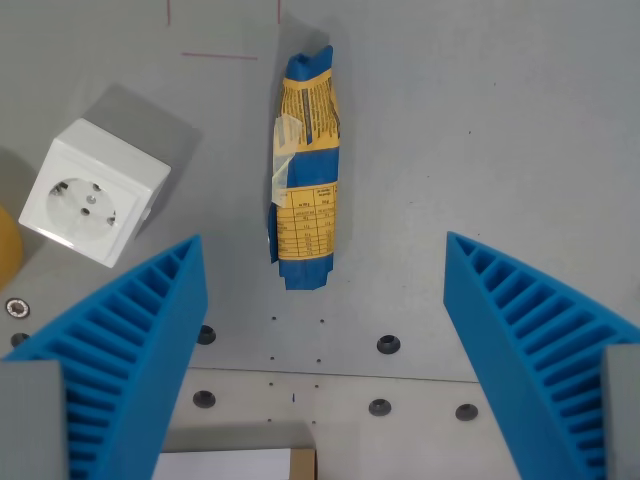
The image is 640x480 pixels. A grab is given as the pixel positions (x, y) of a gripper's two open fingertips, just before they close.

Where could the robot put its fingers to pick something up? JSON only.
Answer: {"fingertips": [[34, 158], [159, 223]]}

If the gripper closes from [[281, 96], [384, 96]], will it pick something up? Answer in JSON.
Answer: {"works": false, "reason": "off_balance"}

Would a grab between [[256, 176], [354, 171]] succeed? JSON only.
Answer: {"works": true}

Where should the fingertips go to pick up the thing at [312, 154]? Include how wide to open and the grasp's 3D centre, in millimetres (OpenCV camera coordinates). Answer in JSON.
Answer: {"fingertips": [[256, 167], [354, 171]], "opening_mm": 64, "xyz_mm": [-11, -50, 394]}

